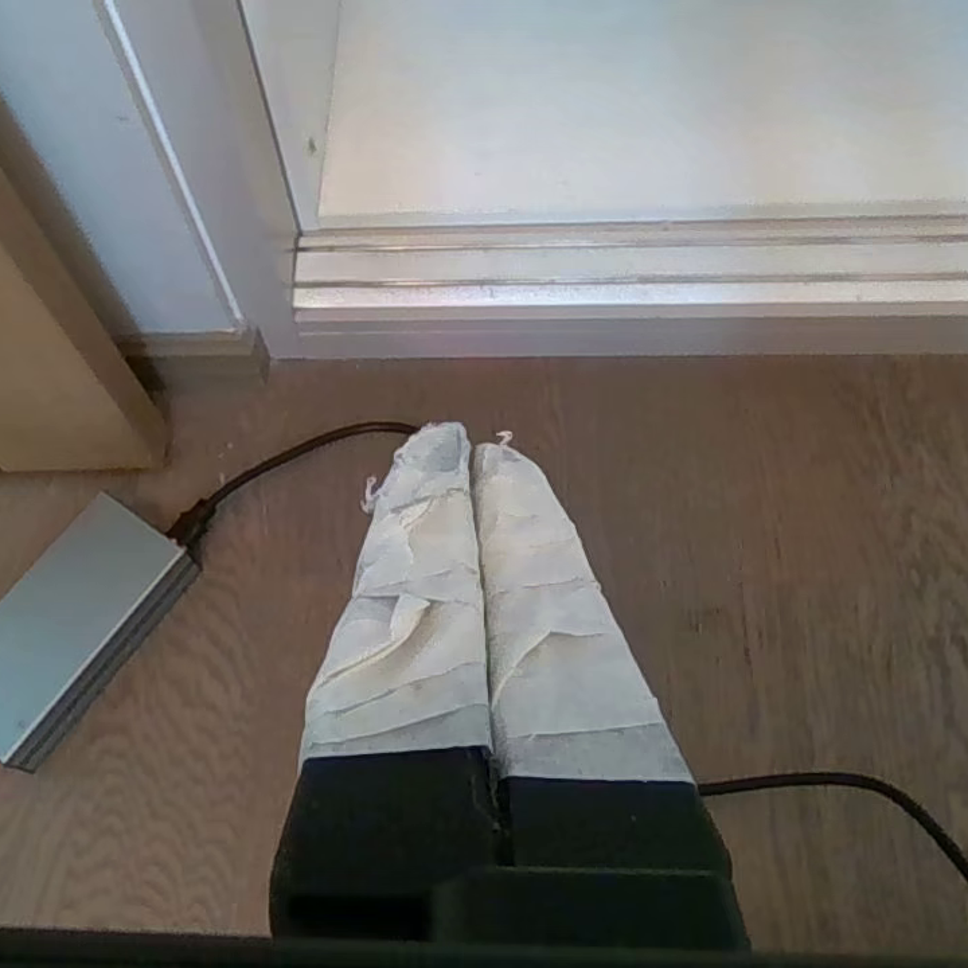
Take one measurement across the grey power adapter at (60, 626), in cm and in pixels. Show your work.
True size ~ 10.8 cm
Endpoints: (15, 584), (114, 675)
Size in pixels = sqrt((114 - 15)**2 + (675 - 584)**2) = 134 px
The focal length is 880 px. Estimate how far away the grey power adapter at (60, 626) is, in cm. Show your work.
Depth = focal length * true size / size in pixels = 880 * 10.8 / 134 = 70.9 cm
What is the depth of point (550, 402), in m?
0.816
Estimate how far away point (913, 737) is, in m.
0.668
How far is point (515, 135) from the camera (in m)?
0.863
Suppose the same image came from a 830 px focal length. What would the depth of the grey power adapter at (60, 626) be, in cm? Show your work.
Depth = focal length * true size / size in pixels = 830 * 10.8 / 134 = 66.9 cm
